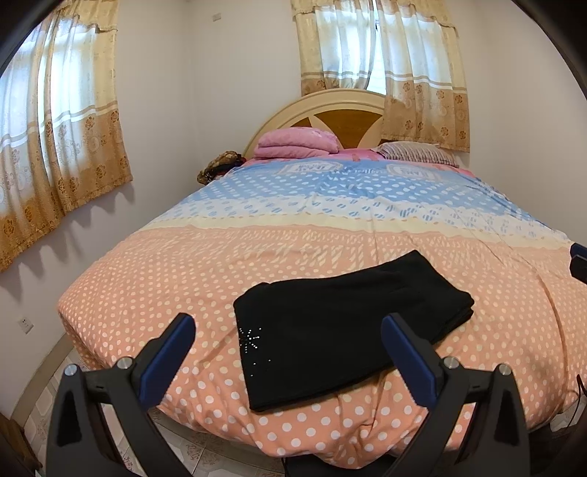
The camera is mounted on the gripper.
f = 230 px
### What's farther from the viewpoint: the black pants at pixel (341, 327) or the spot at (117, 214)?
Probably the spot at (117, 214).

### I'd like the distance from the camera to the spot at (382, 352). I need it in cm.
I'd estimate 18.5 cm.

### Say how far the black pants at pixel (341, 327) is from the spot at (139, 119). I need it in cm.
Around 198.1 cm, point to point.

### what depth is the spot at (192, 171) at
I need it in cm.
Close to 207.0 cm.

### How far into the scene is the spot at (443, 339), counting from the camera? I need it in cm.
Somewhere near 20.4 cm.

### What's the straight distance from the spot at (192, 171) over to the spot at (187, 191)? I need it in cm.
I'd say 23.3 cm.

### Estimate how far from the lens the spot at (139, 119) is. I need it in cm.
Maybe 126.4 cm.

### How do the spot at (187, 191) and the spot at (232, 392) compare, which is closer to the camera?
It's the spot at (232, 392).

